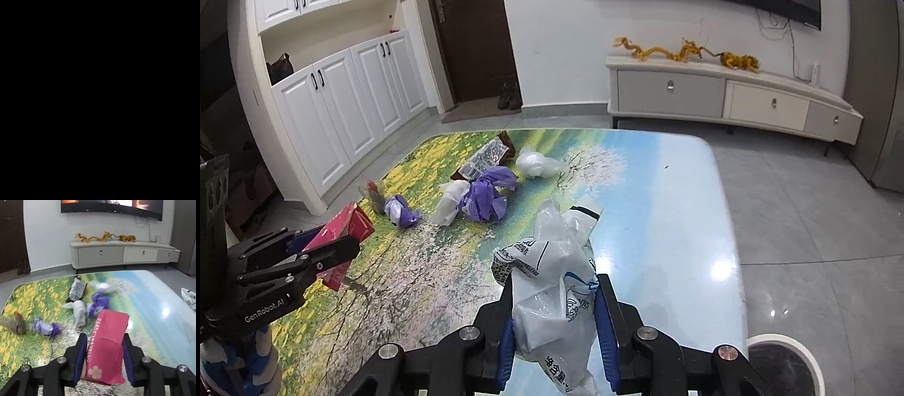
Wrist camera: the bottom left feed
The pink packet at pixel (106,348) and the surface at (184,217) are ninety-seven inches apart.
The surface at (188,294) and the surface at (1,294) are seventy-two inches apart.
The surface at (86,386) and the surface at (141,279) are sixteen inches apart.
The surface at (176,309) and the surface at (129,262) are fifty-seven inches apart.
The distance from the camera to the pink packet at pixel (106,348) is four inches.
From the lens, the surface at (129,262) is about sixty-four inches away.
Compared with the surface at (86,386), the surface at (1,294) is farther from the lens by forty-four inches.
